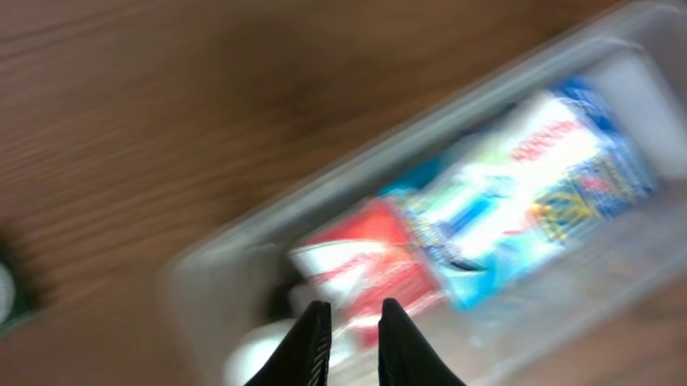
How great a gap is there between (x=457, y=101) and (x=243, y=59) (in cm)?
17.8

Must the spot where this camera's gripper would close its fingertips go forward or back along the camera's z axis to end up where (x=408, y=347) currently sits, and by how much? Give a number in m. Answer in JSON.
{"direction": "back", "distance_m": 0.030}

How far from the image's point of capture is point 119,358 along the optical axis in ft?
0.869

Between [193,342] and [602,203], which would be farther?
[193,342]

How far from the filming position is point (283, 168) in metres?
0.278

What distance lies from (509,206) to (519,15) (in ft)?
0.562

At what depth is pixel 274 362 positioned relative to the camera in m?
0.062

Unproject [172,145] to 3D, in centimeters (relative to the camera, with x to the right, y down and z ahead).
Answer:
(-13.9, -3.9, 27.8)

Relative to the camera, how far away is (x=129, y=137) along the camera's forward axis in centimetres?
27.7

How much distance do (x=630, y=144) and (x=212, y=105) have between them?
1.033ft

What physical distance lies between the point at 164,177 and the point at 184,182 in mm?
16

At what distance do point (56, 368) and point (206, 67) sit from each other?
10.26 inches

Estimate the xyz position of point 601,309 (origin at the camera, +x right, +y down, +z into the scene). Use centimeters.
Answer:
(20.2, 9.2, 27.4)

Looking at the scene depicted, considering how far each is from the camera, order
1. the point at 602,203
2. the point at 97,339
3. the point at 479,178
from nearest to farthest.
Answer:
the point at 479,178
the point at 602,203
the point at 97,339

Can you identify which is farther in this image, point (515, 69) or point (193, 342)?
point (515, 69)

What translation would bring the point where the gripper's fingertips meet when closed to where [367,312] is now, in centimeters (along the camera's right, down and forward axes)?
(1.5, 4.4, 13.4)

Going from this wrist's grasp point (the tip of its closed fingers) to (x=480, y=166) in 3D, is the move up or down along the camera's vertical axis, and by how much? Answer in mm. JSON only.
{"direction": "up", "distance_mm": 51}

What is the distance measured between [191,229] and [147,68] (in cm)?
13.7

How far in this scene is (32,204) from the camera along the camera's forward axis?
0.272 m

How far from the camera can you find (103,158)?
0.276 m

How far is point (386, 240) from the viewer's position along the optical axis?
0.235 m

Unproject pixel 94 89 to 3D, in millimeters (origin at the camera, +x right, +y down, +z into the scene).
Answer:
(-204, -85, 279)

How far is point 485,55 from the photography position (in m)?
0.287

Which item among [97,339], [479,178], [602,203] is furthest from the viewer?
[97,339]

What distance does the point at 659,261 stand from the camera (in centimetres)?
27.9

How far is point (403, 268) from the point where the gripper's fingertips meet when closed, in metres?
0.145

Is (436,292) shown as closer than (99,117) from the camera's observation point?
Yes
